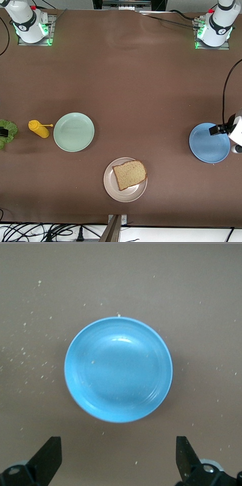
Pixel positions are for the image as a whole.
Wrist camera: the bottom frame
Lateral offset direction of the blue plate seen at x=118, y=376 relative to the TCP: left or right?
left

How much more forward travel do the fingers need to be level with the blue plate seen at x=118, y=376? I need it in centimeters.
21.8 cm

